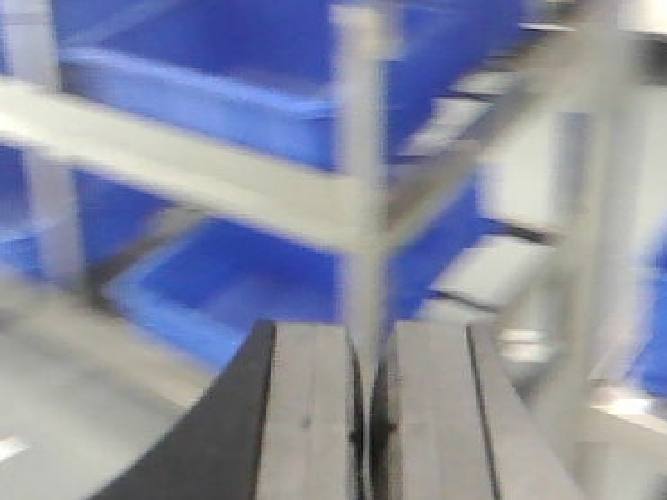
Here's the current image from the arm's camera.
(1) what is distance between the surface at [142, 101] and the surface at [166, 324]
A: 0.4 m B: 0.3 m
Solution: A
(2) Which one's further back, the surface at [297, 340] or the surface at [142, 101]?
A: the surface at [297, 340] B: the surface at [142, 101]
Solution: B
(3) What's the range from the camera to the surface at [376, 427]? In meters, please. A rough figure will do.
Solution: 0.1 m.
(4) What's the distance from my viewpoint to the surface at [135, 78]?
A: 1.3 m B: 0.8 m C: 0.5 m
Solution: A
